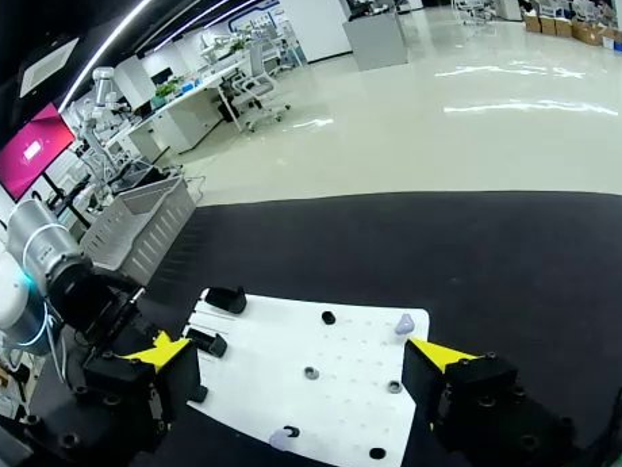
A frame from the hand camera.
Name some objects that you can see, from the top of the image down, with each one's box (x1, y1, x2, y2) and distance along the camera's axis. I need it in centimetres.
white office chair: [233, 42, 291, 131], 281.2 cm
white desk: [104, 60, 245, 161], 333.9 cm
gray plastic crate: [80, 177, 195, 286], 65.1 cm

